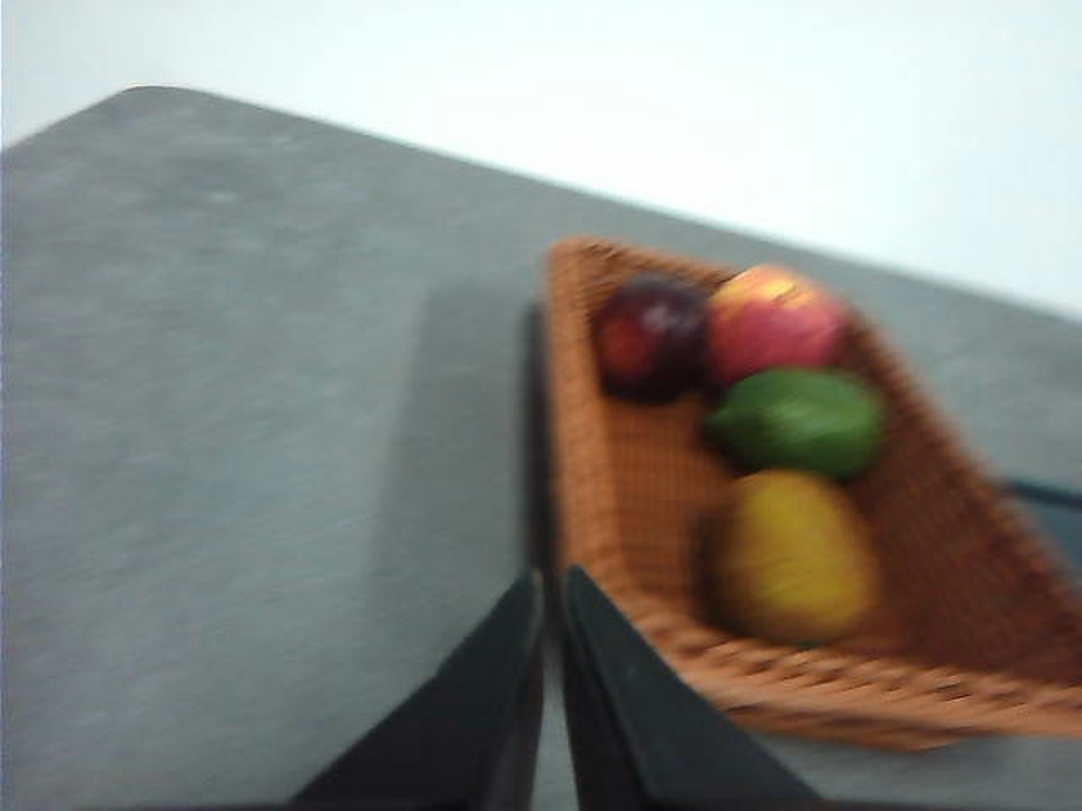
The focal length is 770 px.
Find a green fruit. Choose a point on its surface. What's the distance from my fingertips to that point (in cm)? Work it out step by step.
Where the fingertips would meet: at (559, 590), depth: about 12.3 cm
Green fruit: at (798, 421), depth: about 35.4 cm
Ahead = object depth - fingertip depth = 35.4 - 12.3 = 23.1 cm
Right of the fingertips: about 11.2 cm
Down from the fingertips: about -2.3 cm
Straight-line distance = sqrt(ahead^2 + right^2 + down^2) = sqrt(23.1^2 + 11.2^2 + (-2.3)^2) = 25.8 cm
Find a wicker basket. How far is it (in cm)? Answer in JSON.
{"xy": [626, 490], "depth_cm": 34.6}
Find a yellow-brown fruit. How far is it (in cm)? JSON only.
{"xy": [793, 555], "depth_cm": 27.4}
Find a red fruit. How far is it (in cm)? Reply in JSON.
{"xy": [776, 323], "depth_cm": 39.1}
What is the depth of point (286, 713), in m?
0.23
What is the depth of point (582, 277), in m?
0.43
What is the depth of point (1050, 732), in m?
0.23
